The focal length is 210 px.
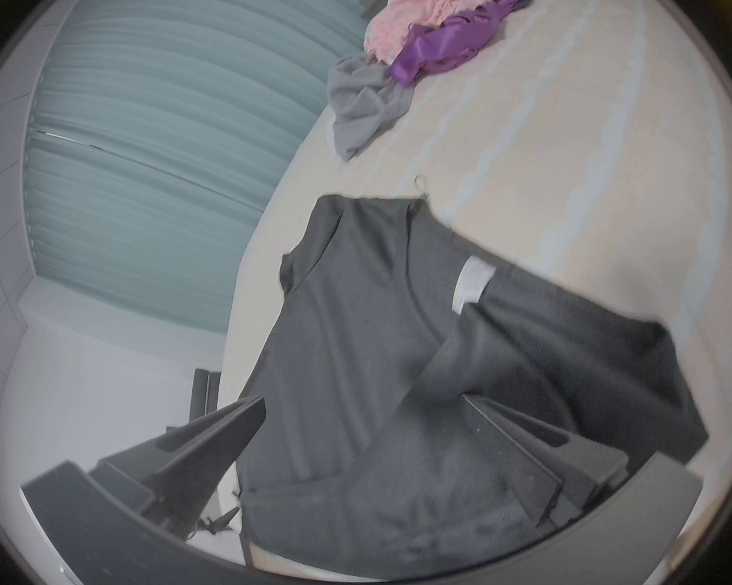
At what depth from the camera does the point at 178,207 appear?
3.881 feet

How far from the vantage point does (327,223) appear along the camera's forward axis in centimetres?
27.4

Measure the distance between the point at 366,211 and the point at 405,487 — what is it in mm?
250

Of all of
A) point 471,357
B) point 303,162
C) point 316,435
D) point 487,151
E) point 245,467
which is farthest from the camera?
point 303,162

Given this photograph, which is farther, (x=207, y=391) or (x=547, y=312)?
(x=207, y=391)

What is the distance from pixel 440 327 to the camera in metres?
0.123

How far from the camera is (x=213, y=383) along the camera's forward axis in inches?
71.11

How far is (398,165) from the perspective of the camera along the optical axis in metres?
0.216

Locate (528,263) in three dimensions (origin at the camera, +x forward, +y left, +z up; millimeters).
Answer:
(100, -90, 16)

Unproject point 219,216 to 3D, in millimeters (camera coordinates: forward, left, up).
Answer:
(1362, 1124, 589)

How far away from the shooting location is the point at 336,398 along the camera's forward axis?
17.0 cm

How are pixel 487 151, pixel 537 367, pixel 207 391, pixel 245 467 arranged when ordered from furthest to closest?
1. pixel 207 391
2. pixel 245 467
3. pixel 487 151
4. pixel 537 367

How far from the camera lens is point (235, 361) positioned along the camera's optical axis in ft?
1.925

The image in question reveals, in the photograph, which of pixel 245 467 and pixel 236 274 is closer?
pixel 245 467

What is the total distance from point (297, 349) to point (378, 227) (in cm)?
17.0

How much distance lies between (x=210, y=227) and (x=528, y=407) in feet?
6.363

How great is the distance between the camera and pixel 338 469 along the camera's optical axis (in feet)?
0.463

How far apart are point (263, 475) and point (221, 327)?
249.5 cm

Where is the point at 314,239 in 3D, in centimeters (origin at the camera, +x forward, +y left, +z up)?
(28.8, 7.2, 7.5)

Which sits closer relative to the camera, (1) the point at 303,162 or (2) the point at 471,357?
(2) the point at 471,357

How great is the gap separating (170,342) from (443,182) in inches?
108.19

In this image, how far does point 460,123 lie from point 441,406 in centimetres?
23.7

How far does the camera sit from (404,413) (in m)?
0.117
